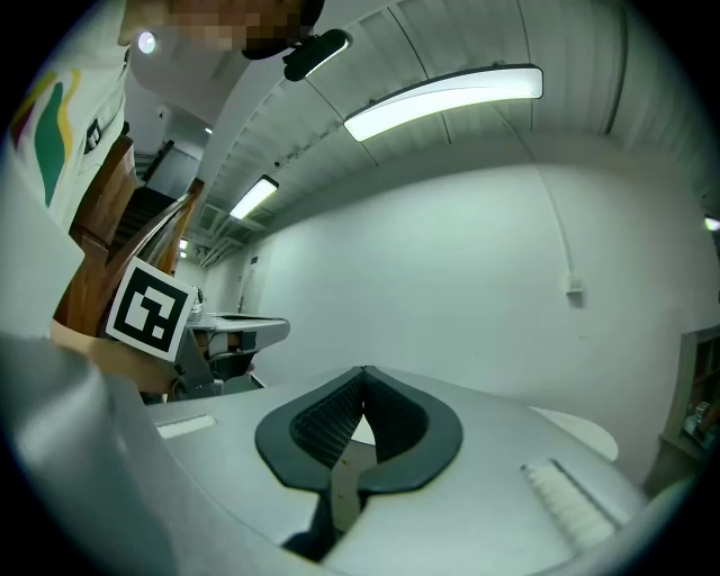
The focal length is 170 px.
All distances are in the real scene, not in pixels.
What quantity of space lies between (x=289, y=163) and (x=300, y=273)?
3.924ft

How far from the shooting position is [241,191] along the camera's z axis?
6.515ft

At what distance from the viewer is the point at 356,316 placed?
1.18m

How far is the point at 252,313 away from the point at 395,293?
2223 millimetres

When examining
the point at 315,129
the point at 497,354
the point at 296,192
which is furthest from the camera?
the point at 296,192

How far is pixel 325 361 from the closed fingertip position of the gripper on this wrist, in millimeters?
1295

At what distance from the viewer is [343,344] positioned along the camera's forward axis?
118.8 centimetres

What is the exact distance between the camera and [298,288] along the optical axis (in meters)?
1.67

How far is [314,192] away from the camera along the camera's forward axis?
2.01m

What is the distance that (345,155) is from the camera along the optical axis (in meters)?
1.42

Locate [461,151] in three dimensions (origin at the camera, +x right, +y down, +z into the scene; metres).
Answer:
(0.757, -1.012, 0.983)

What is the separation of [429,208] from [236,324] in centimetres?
120.4

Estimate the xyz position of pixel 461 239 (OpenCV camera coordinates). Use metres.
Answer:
(0.578, -0.264, 0.887)

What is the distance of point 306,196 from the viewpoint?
82.48 inches

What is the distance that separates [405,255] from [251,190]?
1766mm

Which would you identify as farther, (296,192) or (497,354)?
(296,192)

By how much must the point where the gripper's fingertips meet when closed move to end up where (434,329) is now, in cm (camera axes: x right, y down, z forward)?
(40.3, 19.0, 76.2)

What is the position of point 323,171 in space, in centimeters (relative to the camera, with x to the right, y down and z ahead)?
(-42.3, -124.2, 164.6)

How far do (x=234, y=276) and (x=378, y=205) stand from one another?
142.91 inches

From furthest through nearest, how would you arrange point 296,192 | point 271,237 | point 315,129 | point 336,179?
point 271,237
point 296,192
point 336,179
point 315,129

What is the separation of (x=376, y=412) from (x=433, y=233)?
3.559ft

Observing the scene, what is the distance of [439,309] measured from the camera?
2.885 feet

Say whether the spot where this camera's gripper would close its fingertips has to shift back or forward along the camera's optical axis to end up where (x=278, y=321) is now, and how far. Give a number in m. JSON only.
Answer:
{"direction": "forward", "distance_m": 0.092}

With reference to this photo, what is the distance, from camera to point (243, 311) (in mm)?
2511

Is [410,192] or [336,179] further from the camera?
[336,179]

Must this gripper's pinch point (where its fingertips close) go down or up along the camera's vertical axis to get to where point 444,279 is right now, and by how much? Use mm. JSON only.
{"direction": "up", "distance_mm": 81}

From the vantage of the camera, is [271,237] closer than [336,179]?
No
